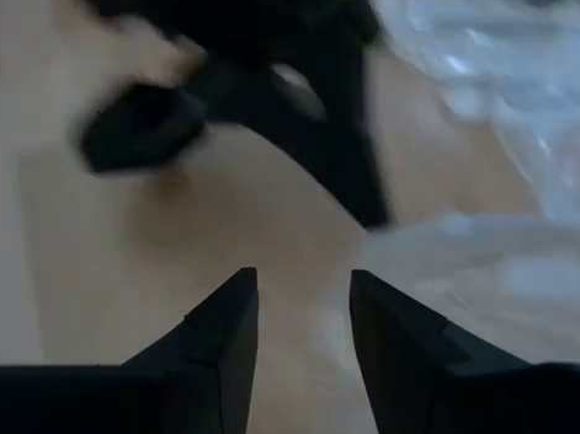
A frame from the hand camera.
(1) The spot at (237, 336) is how far from the spot at (129, 253) (m)? Answer in a sentence.
Solution: The 3D distance between the spot at (129, 253) and the spot at (237, 336) comes to 0.140 m.
(2) Can you tell how far the spot at (552, 300) is from the camera (m)? Answer in a sentence.
Solution: In camera coordinates, the spot at (552, 300) has a depth of 0.211 m.
(3) I'm trying to tell which is farther from the camera, the spot at (507, 95) or the spot at (350, 230). Answer in a sentence.
Solution: Depth comparison of the spot at (507, 95) and the spot at (350, 230): the farther is the spot at (507, 95).
(4) Check which of the spot at (237, 336) and the spot at (414, 128) is farther from the camera. Answer in a sentence.
Solution: Between the spot at (237, 336) and the spot at (414, 128), the one lying at greater depth is the spot at (414, 128).
